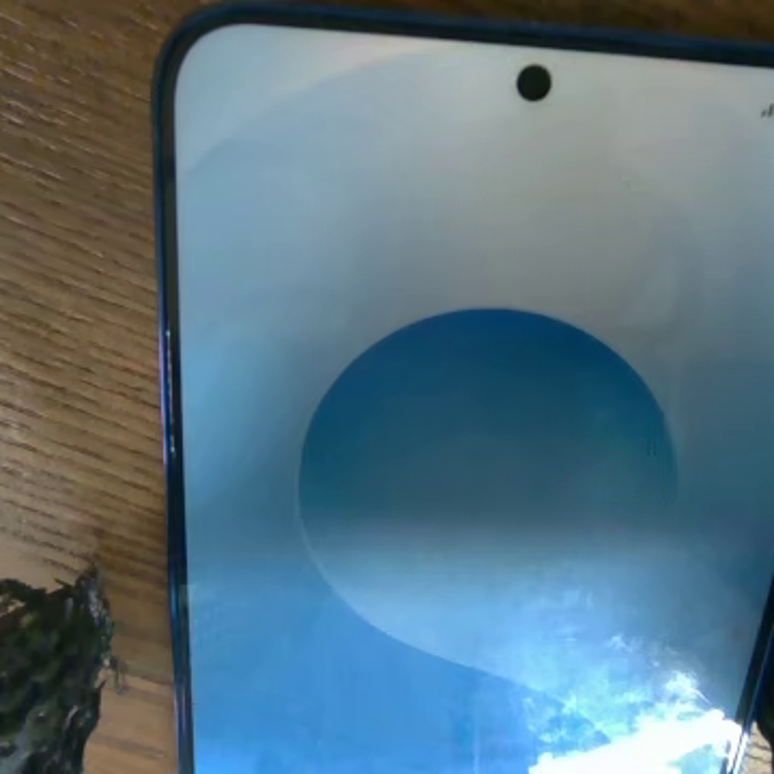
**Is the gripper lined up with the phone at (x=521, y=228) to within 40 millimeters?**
no

